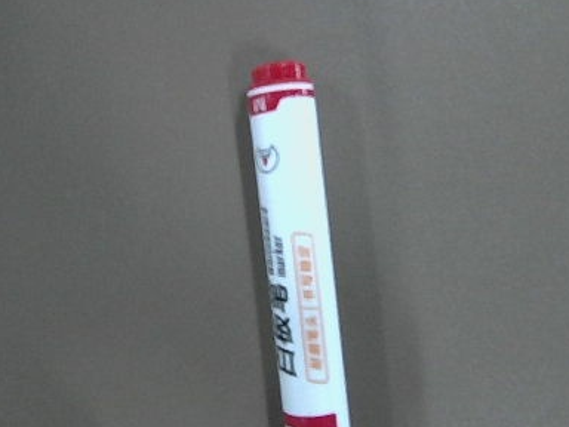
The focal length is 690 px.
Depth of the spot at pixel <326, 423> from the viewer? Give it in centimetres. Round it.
Around 15cm.

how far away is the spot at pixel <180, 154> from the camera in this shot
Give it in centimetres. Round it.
Around 16cm.

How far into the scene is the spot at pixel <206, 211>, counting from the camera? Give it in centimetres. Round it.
Around 16cm.

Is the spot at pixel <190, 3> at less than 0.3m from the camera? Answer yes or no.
Yes.

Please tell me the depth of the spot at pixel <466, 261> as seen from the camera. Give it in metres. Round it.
Around 0.17m.

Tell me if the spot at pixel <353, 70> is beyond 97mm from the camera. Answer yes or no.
Yes.

